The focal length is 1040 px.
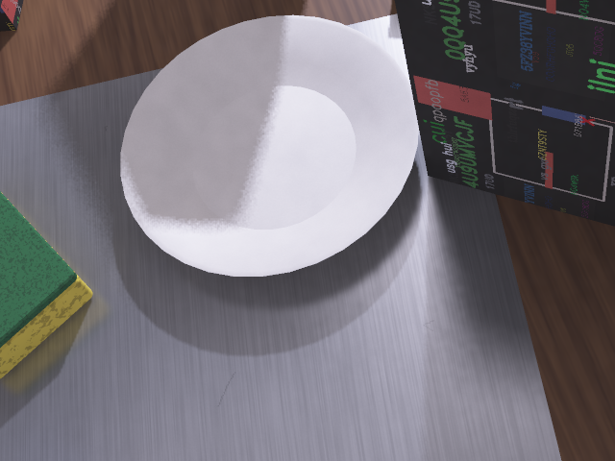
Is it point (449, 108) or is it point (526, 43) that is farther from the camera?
point (449, 108)

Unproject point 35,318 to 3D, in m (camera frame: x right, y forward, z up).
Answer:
(-0.140, 0.533, -0.045)

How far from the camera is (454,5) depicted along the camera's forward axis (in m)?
0.412

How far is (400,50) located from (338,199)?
0.102 m

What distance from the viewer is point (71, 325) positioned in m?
0.552

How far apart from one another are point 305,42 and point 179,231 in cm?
13.2

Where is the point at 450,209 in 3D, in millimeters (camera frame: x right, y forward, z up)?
(74, 539, 11)

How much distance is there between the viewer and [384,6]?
608 millimetres

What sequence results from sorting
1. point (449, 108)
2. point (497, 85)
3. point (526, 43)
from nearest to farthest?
point (526, 43) → point (497, 85) → point (449, 108)

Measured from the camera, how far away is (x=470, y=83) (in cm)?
45.6

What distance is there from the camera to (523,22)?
40.4cm

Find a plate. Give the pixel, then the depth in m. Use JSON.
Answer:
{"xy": [269, 146], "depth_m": 0.574}

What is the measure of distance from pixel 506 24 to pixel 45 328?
0.286 metres

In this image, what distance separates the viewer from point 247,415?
0.509 meters

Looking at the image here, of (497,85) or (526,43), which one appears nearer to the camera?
(526,43)

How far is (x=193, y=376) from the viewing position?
52.4 centimetres

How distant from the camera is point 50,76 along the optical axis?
0.634 metres

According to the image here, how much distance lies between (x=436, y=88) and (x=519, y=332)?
0.410 ft
